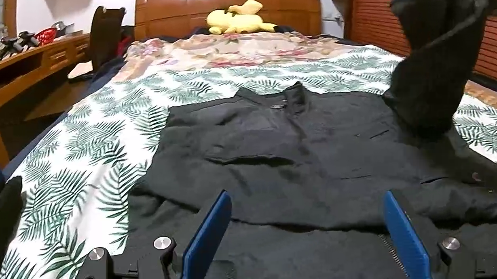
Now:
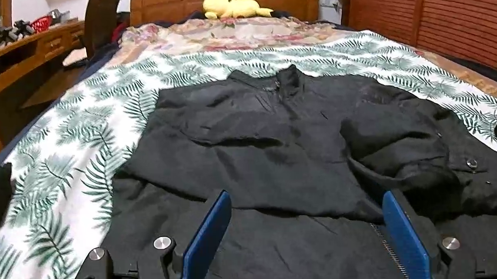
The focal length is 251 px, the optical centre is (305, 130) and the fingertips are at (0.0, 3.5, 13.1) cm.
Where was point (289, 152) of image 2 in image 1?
[300, 171]
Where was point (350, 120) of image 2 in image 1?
[356, 137]
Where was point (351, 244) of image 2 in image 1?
[362, 255]
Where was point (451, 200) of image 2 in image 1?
[453, 209]
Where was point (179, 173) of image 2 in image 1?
[194, 191]
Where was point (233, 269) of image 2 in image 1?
out of view
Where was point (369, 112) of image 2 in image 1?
[373, 128]
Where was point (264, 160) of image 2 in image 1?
[277, 178]
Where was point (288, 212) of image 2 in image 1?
[302, 227]
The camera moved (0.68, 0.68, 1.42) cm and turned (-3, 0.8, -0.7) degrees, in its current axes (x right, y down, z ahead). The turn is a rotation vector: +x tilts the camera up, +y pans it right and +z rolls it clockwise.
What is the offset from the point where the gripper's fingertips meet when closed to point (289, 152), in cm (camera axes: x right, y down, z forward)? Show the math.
In image 1: (300, 171)
Lens distortion: small
Corrected for the turn = (300, 171) rotated by (3, -0.8, 0.7) degrees = (296, 158)
Disparity in x = 296 − 289 = 7 px, too small to triangulate
Depth ≈ 27.6 cm
Right of the camera = (x − centre x) × depth / focal length = (289 − 305) × 27.6 / 251 = -1.8 cm
Down from the camera = (y − centre y) × depth / focal length = (152 − 130) × 27.6 / 251 = 2.4 cm
Offset = (right, down, depth) − fingertips = (-1.8, 2.4, 27.6) − (0.0, 3.5, 13.1) = (-1.8, -1.1, 14.5) cm
Between the fingers? no
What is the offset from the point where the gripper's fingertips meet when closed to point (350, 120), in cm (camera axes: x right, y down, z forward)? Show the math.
In image 1: (356, 137)
Lens distortion: small
Corrected for the turn = (356, 137) rotated by (3, -0.8, 0.7) degrees = (352, 124)
Disparity in y = 124 − 120 = 4 px, too small to triangulate
Depth ≈ 26.6 cm
Right of the camera = (x − centre x) × depth / focal length = (350 − 305) × 26.6 / 251 = 4.8 cm
Down from the camera = (y − centre y) × depth / focal length = (120 − 130) × 26.6 / 251 = -1.1 cm
Offset = (right, down, depth) − fingertips = (4.8, -1.1, 26.6) − (0.0, 3.5, 13.1) = (4.8, -4.6, 13.5) cm
Between the fingers? no
